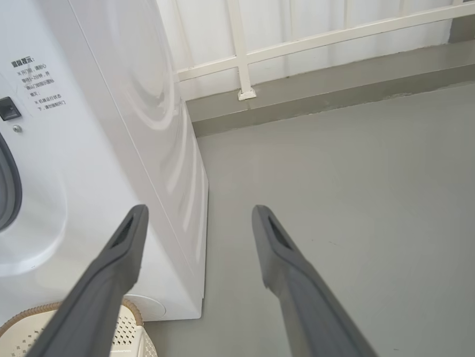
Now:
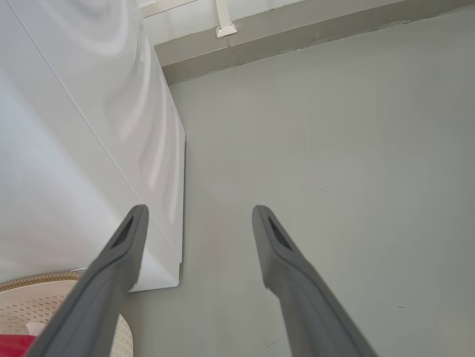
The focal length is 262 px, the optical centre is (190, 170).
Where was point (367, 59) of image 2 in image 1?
[372, 126]
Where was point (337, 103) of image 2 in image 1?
[344, 164]
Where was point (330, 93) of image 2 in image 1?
[338, 154]
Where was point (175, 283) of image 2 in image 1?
[198, 315]
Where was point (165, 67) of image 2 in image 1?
[194, 123]
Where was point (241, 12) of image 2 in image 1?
[260, 78]
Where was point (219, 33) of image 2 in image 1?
[240, 96]
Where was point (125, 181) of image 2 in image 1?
[169, 225]
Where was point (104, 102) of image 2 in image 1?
[159, 165]
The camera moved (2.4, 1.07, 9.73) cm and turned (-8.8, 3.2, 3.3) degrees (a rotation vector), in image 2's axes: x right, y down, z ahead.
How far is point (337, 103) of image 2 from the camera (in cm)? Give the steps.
Match in image 1: (344, 164)
Lens distortion: small
Corrected for the turn = (344, 164) rotated by (8.8, -3.2, -3.3) degrees = (326, 116)
Shift in y = 116 - 103 = 13 px
Pixels from centre = 116 - 170 = -54 px
Depth = (focal length · move down - pixels from centre · move ahead) / shift = (262 · 1.07 - (-54) · 9.73) / 13 = (280.34 - (-525.42)) / 13 = 805.76 / 13 = 62.0 cm
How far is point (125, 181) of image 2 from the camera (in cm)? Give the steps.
Match in image 1: (169, 225)
Lens distortion: small
Corrected for the turn = (169, 225) rotated by (8.8, -3.2, -3.3) degrees = (157, 186)
Shift in x = 157 - 125 = 32 px
Pixels from centre = 157 - 190 = -33 px
Depth = (focal length · move right - pixels from centre · move ahead) / shift = (262 · 2.4 - (-33) · 9.73) / 32 = (628.8 - (-321.09)) / 32 = 949.89 / 32 = 29.7 cm
